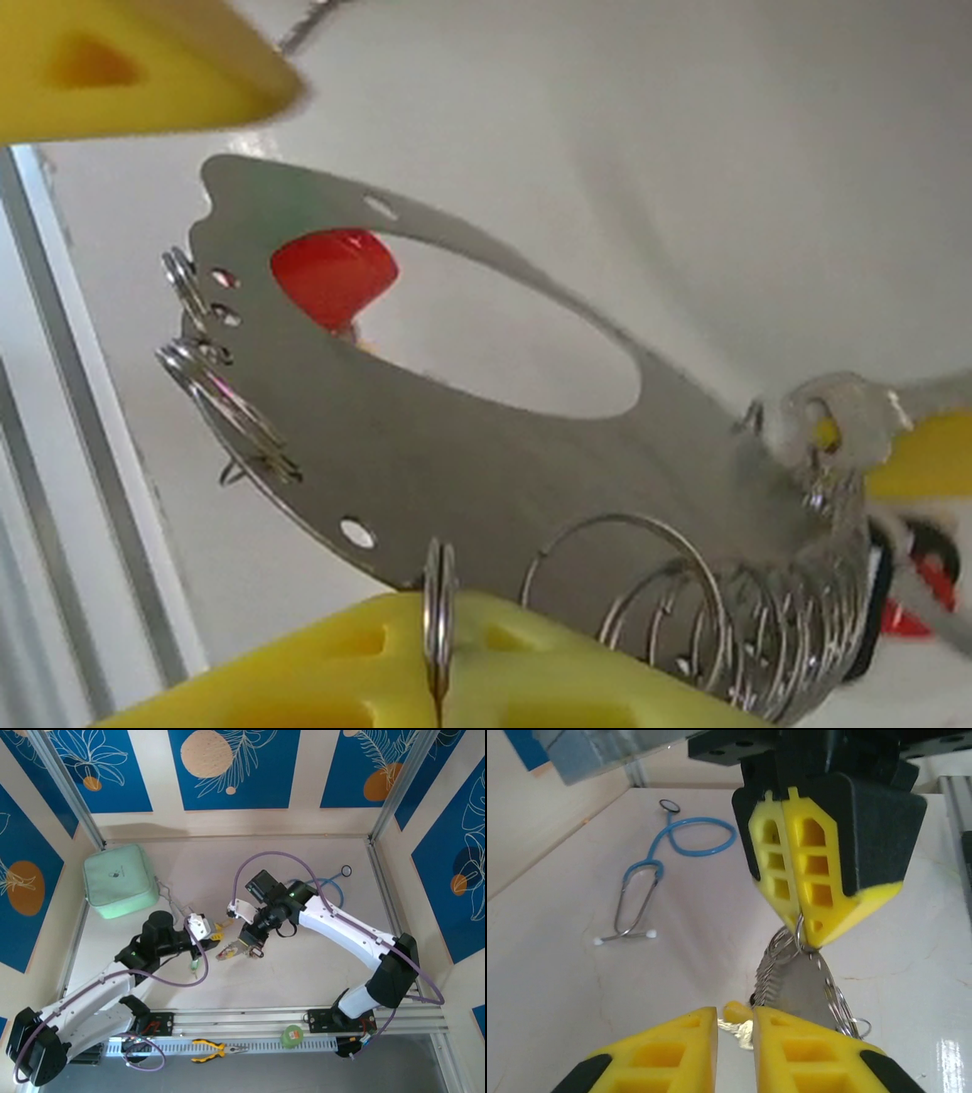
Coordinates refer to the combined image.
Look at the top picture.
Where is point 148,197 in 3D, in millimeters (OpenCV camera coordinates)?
(-109, -54, 302)

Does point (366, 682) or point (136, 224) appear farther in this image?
point (136, 224)

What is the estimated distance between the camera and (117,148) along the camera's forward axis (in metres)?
0.305

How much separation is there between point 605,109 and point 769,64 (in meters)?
0.045

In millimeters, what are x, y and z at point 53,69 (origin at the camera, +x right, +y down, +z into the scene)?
(-32, -22, 67)

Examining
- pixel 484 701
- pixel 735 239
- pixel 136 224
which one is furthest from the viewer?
pixel 136 224

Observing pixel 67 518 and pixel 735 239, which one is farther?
pixel 67 518

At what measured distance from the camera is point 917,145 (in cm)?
24.9

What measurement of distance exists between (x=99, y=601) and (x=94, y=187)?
0.135 meters

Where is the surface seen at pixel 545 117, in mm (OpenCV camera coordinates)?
(17, -70, 271)

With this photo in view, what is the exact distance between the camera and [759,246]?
25.9cm

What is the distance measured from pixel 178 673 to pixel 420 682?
10.20 inches

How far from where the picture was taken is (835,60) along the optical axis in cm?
25.3

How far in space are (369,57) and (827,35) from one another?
0.129 m

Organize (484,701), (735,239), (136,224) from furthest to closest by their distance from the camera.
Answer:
(136,224) > (735,239) > (484,701)

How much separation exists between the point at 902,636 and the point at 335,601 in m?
0.154

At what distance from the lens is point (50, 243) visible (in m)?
0.312

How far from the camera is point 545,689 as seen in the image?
7.4cm

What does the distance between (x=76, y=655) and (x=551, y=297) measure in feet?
0.637

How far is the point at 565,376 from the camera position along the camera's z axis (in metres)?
0.272

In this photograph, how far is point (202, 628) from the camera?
30.2 centimetres

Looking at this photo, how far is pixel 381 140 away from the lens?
0.929 feet

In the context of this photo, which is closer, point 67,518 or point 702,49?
point 702,49
